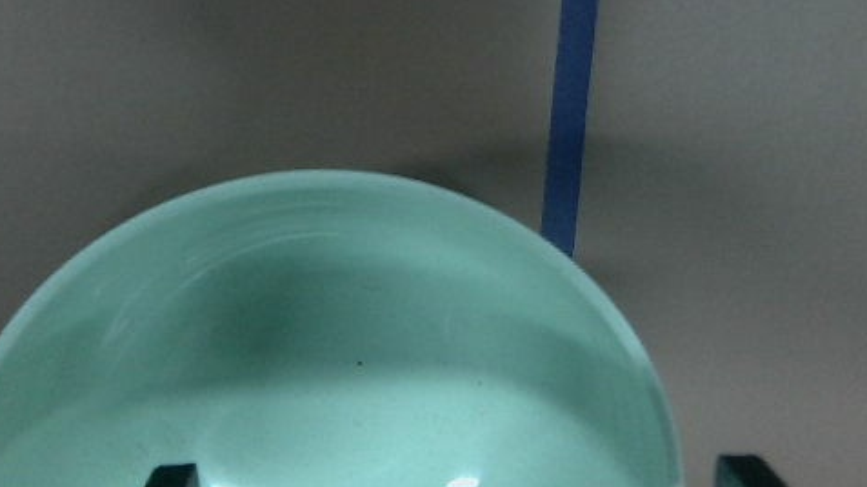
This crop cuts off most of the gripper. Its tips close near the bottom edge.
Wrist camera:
The green bowl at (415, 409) sideways from the fingers: how far in cm?
left by 0.5 centimeters
Camera-to-green bowl range in cm?
approximately 22.6 centimeters
